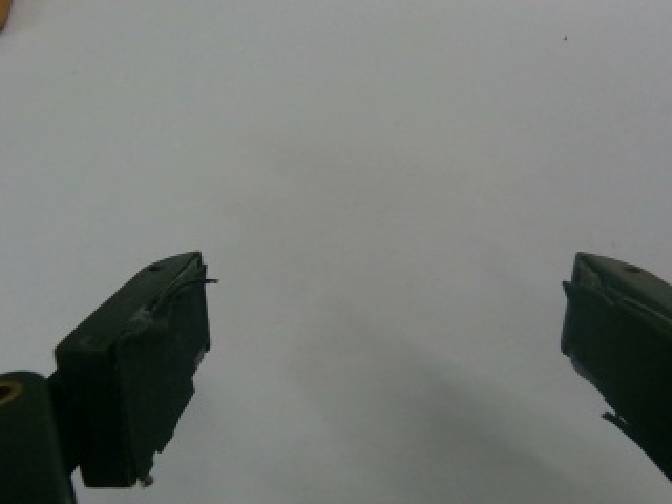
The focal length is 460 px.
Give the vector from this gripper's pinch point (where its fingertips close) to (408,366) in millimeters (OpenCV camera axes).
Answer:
(10, 25, 21)

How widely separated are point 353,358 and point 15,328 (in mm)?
102

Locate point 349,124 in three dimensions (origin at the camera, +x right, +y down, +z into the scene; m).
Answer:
(0.006, -0.051, 0.183)

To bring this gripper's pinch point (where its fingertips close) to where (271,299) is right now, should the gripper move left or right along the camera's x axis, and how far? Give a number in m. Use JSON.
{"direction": "left", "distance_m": 0.031}

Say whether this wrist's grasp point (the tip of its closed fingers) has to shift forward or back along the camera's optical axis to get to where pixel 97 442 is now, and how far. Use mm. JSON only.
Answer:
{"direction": "back", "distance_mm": 48}

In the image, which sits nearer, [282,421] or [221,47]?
[282,421]

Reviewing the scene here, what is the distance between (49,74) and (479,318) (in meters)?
0.20

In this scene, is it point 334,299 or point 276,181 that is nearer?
point 334,299

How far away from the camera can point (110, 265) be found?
0.15 m

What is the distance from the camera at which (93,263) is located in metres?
0.15

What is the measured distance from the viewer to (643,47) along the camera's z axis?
0.21 m

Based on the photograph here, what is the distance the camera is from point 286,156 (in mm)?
174

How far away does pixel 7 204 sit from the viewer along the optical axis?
0.16 m

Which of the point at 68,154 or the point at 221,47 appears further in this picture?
the point at 221,47

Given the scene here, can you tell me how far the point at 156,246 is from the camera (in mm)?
154

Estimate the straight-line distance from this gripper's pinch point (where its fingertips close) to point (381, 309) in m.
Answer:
0.03

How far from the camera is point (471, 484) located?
0.12 meters

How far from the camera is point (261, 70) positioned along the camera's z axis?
0.652ft

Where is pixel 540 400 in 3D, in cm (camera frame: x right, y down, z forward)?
(5.8, 4.2, 12.7)

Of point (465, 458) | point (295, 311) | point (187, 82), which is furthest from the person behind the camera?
point (187, 82)

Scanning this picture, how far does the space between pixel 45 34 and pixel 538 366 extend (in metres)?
0.25

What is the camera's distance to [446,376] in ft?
0.43

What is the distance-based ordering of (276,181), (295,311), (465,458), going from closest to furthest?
(465,458), (295,311), (276,181)

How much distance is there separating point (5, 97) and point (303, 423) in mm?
181

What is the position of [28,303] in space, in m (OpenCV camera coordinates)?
(-0.095, 0.016, 0.142)

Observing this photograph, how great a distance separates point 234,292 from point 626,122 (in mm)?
173

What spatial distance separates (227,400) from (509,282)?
0.308 ft
